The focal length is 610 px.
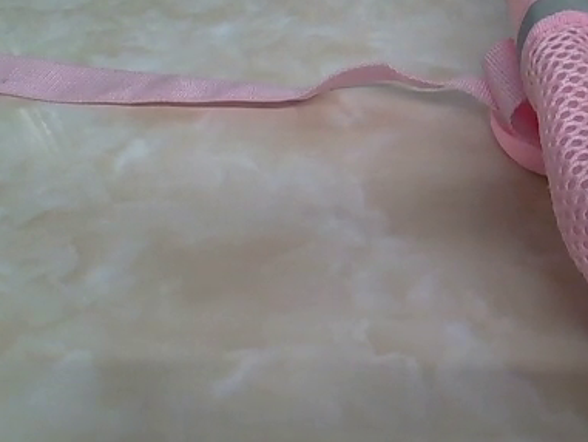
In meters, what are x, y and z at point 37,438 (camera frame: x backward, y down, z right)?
(-0.165, 0.059, -0.069)

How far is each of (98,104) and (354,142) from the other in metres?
0.111

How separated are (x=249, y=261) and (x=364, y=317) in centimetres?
4.3

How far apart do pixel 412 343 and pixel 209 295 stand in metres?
0.064

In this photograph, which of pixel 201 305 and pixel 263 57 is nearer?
pixel 201 305

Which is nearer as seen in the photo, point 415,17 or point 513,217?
point 513,217

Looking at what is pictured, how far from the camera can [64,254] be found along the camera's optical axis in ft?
0.682

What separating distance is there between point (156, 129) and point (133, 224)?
1.99 inches

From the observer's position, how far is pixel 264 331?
0.179 meters

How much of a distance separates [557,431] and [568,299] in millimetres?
43

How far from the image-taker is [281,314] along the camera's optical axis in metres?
0.182

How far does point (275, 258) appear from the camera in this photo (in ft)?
0.647

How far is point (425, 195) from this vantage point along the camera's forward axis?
0.684 ft

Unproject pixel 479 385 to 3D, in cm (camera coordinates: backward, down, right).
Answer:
(-16.0, 4.5, 5.1)

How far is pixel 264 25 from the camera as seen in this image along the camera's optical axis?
290mm

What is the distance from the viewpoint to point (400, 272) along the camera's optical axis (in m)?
0.188

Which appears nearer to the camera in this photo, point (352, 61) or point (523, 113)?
point (523, 113)

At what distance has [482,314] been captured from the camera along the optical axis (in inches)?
6.87

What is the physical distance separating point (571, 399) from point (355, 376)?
0.058 m

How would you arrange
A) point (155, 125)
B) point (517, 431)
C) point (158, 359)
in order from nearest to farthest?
point (517, 431)
point (158, 359)
point (155, 125)

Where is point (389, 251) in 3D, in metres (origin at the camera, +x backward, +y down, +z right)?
(-0.194, 0.010, 0.031)

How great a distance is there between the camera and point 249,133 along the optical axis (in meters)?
0.239

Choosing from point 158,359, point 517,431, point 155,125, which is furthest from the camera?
point 155,125
